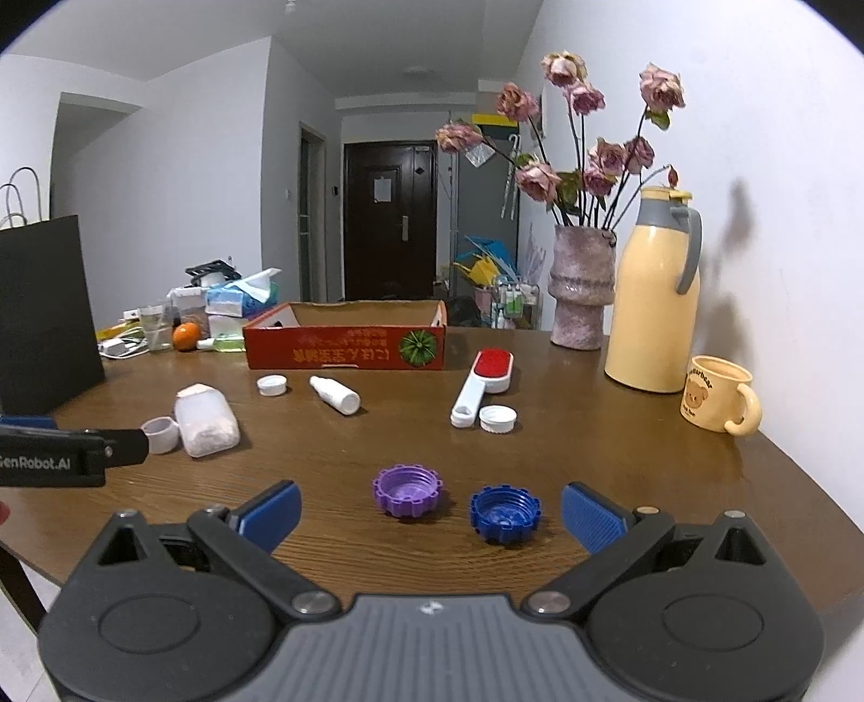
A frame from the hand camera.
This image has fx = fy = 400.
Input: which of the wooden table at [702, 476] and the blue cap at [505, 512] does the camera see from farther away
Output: The wooden table
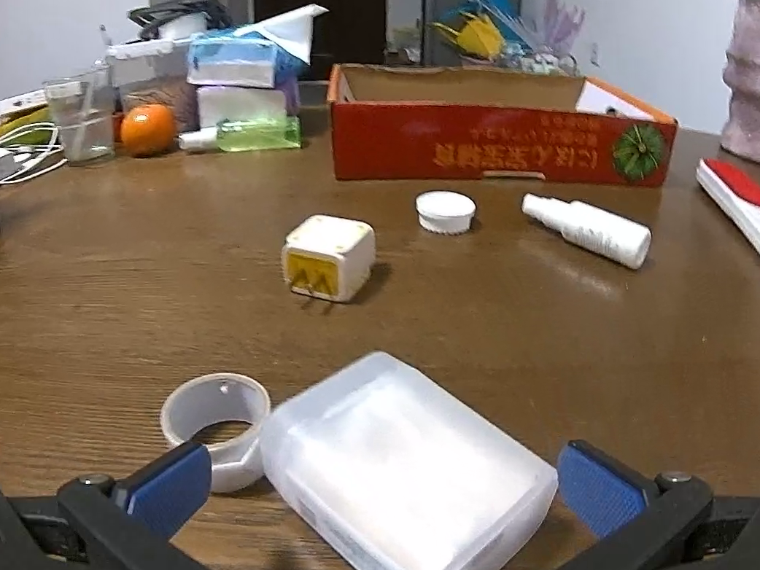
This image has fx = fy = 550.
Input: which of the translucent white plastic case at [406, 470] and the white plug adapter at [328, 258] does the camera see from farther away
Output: The white plug adapter
